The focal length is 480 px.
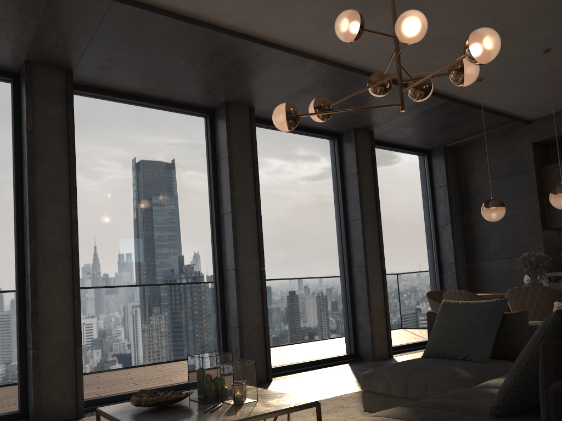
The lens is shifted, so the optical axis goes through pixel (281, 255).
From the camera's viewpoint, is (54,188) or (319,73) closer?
(54,188)

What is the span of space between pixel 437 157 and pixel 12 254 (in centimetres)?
600

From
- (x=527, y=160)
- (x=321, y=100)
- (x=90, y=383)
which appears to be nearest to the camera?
(x=321, y=100)

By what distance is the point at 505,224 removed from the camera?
275 inches

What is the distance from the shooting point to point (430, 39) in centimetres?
427

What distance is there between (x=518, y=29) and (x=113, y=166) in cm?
388

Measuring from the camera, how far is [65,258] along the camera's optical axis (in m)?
4.11

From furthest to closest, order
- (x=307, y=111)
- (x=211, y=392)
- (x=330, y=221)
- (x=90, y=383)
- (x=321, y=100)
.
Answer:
(x=330, y=221) > (x=307, y=111) > (x=90, y=383) > (x=321, y=100) > (x=211, y=392)

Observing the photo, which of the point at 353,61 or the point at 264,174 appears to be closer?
the point at 353,61

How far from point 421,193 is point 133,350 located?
493cm

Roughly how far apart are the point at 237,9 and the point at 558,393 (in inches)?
132

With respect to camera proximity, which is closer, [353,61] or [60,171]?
[60,171]

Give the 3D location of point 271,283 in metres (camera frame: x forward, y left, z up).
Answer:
(5.65, 0.11, -0.34)

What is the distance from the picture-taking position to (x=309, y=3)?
11.9 feet

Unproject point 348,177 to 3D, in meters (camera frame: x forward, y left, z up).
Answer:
(6.39, -0.89, 1.02)

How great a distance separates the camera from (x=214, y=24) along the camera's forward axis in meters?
3.82

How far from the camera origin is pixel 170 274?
4933 mm

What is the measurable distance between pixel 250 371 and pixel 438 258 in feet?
17.9

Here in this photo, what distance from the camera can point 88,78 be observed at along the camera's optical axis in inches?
176

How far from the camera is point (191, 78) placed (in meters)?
4.59

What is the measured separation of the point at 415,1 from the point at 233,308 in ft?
10.6

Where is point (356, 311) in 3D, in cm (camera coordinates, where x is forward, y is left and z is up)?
(628, -98, -74)

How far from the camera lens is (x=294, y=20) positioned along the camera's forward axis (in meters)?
3.83
